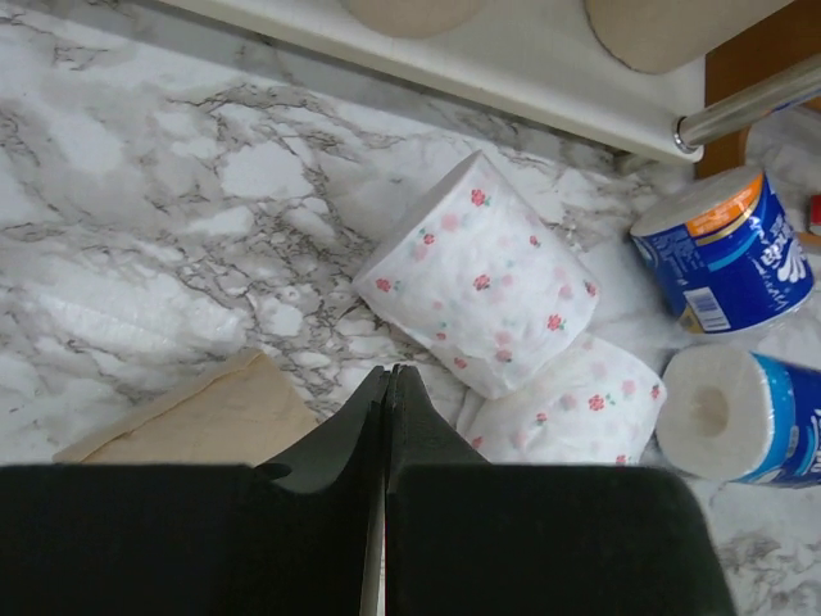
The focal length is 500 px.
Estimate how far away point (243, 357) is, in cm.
30.4
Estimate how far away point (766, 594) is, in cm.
48.9
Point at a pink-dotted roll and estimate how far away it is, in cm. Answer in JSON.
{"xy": [471, 275], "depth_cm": 27.7}
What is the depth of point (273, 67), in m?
0.34
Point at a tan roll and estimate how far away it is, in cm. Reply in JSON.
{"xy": [654, 35], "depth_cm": 34.1}
